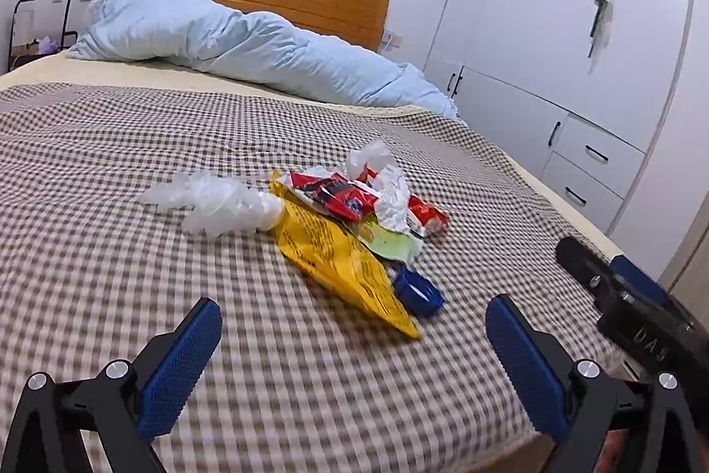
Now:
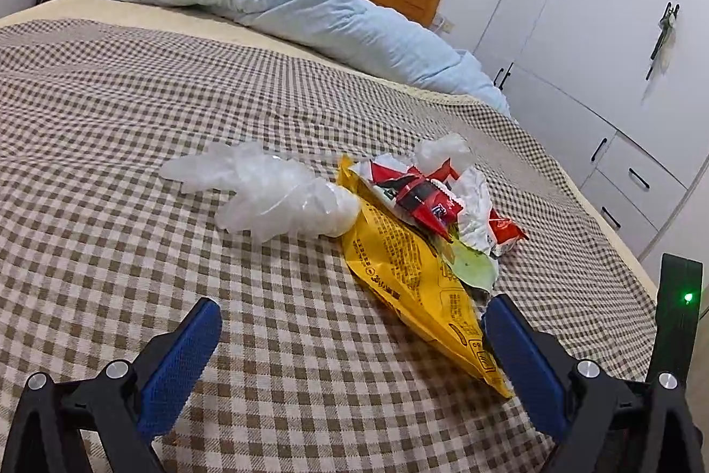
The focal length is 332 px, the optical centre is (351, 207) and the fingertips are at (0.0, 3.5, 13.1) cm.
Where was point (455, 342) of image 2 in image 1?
[365, 296]
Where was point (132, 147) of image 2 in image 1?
[118, 186]
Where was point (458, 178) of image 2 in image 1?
[376, 176]
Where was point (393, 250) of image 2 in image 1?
[311, 234]
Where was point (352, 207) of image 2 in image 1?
[276, 206]
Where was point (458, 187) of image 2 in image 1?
[377, 183]
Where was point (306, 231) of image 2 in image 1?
[245, 228]
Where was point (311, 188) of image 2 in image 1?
[241, 195]
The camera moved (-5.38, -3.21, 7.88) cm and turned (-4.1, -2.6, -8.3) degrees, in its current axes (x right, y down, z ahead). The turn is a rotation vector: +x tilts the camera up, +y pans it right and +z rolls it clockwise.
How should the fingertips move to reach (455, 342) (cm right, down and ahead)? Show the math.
Same point in image 1: (365, 296)
Lens distortion: too large to triangulate
Depth by eye ≈ 18.6 cm
Right of the camera ≈ 6.4 cm
Down from the camera ≈ 8.3 cm
From the fingertips = (right, down, depth) - fingertips = (6.4, 8.3, 18.6) - (0.0, 3.5, 13.1) = (6.4, 4.8, 5.5) cm
Would the fingertips close on that exact spot? no
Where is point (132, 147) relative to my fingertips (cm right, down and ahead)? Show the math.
Same point in image 1: (118, 186)
Lens distortion: too large to triangulate
Depth by eye ≈ 24.0 cm
Right of the camera ≈ -19.1 cm
Down from the camera ≈ -5.2 cm
From the fingertips = (right, down, depth) - fingertips = (-19.1, -5.2, 24.0) - (0.0, 3.5, 13.1) = (-19.1, -8.7, 10.9) cm
Would the fingertips close on that exact spot? no
